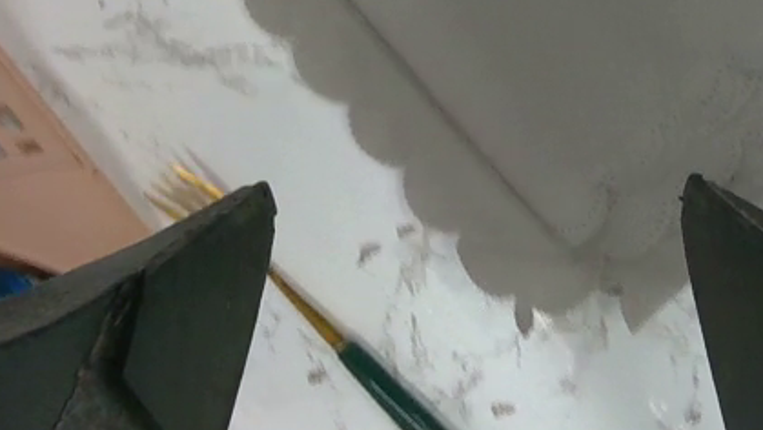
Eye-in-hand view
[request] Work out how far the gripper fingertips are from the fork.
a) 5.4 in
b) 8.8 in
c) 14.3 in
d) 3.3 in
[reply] b) 8.8 in
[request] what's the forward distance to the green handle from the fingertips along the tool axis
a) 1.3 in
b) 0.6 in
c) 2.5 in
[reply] b) 0.6 in
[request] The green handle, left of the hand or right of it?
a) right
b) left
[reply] b) left
